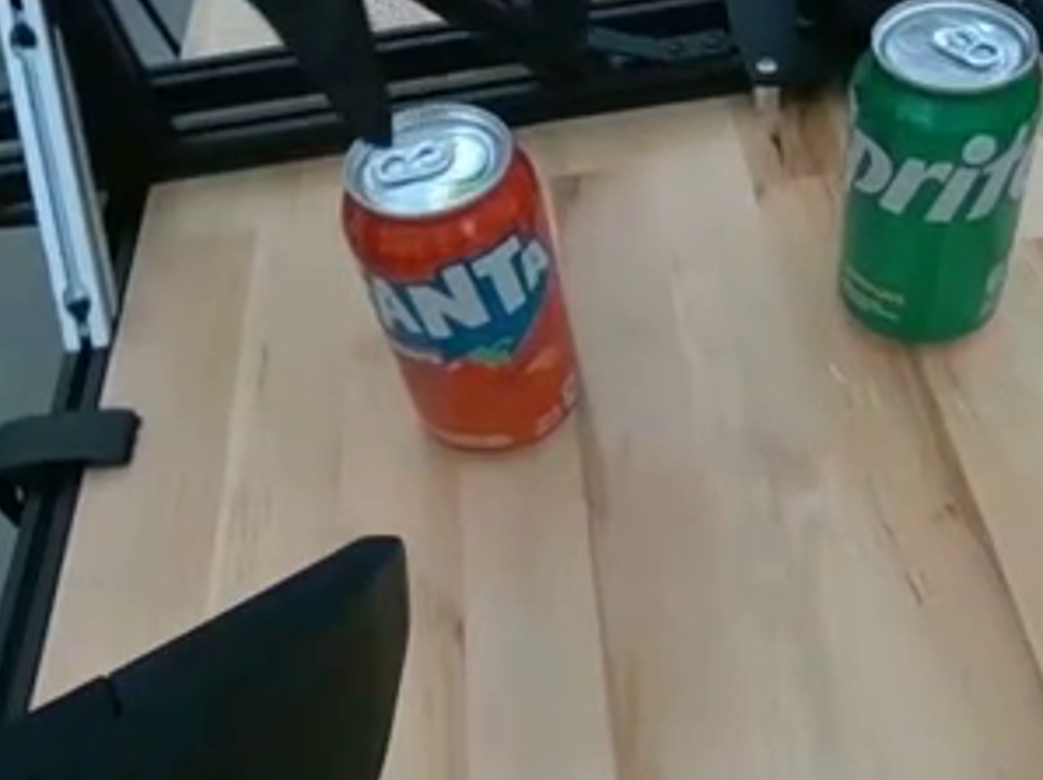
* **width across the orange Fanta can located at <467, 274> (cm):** 6.5
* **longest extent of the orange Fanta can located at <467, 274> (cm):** 13.1
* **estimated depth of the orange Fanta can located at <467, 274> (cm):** 36.2
